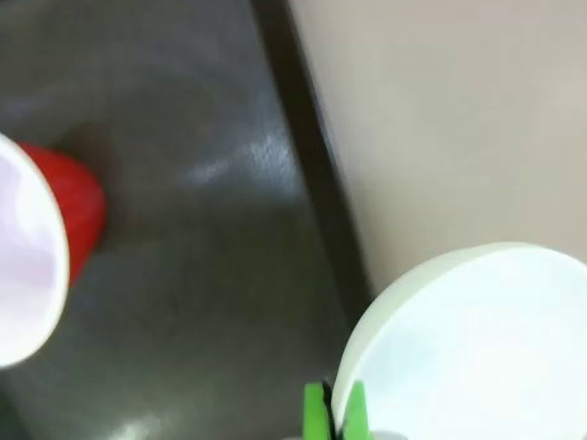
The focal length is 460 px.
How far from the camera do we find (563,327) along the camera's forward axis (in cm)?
15.0

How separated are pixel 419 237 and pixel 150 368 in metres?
0.196

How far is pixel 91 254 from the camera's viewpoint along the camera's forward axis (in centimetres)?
24.6

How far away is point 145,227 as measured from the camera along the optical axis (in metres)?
0.247

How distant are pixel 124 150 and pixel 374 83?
0.153 metres

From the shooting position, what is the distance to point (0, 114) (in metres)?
0.222

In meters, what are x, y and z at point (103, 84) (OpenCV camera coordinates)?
(-0.102, -0.073, 0.226)

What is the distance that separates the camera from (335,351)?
10.98 inches

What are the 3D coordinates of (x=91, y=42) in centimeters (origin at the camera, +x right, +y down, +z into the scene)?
(-10.9, -9.6, 22.0)

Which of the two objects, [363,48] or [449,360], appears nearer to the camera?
[449,360]

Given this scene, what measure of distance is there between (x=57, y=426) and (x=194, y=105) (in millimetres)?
236

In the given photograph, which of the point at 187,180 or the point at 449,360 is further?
the point at 187,180

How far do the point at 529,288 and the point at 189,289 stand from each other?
18.4 centimetres

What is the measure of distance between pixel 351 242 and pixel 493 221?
11.7 centimetres

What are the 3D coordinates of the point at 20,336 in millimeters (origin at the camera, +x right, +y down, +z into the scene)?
(-114, 47, 165)

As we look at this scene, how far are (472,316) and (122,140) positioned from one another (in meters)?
0.192

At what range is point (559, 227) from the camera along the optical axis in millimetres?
336

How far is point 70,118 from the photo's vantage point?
0.748ft

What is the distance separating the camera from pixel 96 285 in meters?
0.251

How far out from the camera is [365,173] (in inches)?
11.22

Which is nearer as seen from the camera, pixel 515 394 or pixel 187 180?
pixel 515 394
